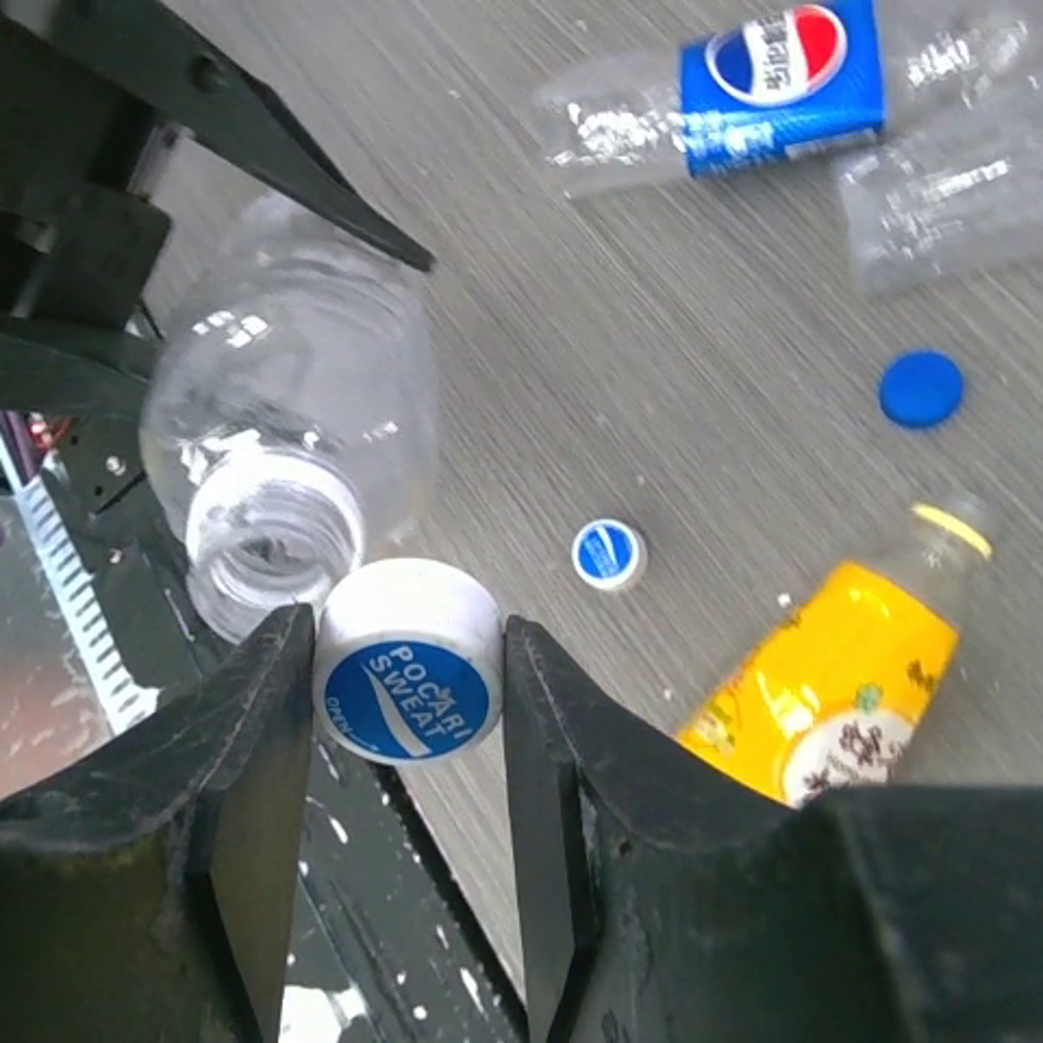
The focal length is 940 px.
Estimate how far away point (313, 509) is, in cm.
17.2
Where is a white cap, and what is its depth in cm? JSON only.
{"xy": [411, 629], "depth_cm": 13.4}
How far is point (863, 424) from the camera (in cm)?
38.7
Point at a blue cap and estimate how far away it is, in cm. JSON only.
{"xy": [924, 381], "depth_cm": 37.0}
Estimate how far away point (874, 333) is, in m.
0.391
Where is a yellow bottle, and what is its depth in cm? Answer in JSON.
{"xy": [802, 729], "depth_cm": 32.8}
